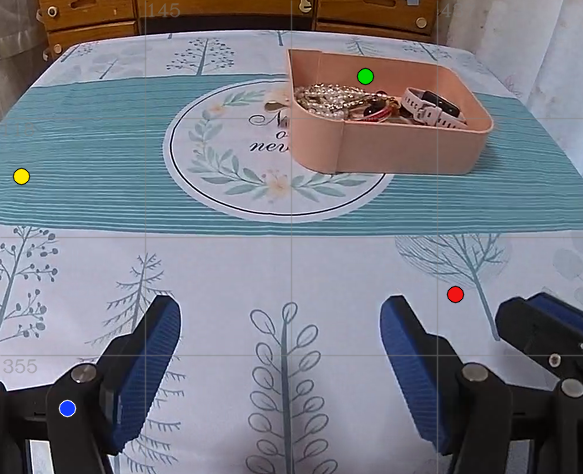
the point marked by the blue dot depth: 66 mm
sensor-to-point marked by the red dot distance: 213 mm
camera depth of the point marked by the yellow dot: 256 mm
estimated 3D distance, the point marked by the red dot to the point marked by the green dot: 239 mm
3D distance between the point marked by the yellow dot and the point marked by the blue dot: 284 mm
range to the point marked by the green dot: 340 mm
